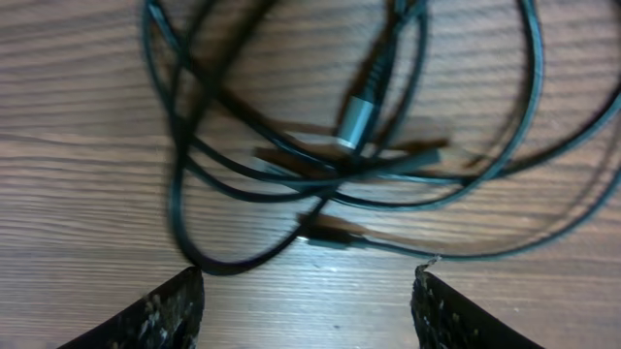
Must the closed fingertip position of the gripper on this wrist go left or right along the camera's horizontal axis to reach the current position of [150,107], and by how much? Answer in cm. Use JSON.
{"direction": "left", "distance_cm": 7.5}

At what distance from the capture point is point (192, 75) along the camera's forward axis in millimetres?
141

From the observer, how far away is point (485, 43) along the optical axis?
0.134 metres

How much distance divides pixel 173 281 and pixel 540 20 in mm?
167

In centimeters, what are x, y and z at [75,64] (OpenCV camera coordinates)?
(-10.7, -5.0, 14.1)

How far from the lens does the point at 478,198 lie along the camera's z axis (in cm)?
17.0

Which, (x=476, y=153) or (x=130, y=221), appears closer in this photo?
(x=476, y=153)

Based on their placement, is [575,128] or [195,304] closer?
[195,304]

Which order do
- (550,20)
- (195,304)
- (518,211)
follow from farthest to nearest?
(518,211) → (550,20) → (195,304)

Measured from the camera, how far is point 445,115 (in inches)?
5.87

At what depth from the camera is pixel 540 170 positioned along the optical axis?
6.35 inches

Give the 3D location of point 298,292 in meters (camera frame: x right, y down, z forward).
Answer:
(-0.009, 0.076, 0.205)

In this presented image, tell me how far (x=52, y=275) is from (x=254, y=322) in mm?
134

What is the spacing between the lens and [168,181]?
168 millimetres

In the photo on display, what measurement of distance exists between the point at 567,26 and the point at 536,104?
33mm

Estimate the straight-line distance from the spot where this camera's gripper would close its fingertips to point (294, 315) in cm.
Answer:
13.6

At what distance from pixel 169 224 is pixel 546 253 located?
22.4 cm

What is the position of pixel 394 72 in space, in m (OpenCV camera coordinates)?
(0.037, -0.046, 0.139)

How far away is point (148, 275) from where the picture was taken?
0.200m

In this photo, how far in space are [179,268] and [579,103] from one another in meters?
0.233

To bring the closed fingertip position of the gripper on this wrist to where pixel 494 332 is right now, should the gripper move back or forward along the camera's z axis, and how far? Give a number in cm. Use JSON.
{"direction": "back", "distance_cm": 3.5}

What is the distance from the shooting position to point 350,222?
0.178 metres

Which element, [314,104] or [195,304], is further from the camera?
[314,104]

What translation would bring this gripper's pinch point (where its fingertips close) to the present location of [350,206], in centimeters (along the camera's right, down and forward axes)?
(2.3, -1.6, 7.8)

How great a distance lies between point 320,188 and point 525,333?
19.1 centimetres

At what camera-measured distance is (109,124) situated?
0.153 m

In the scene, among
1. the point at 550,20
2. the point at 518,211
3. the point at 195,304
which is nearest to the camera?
the point at 195,304
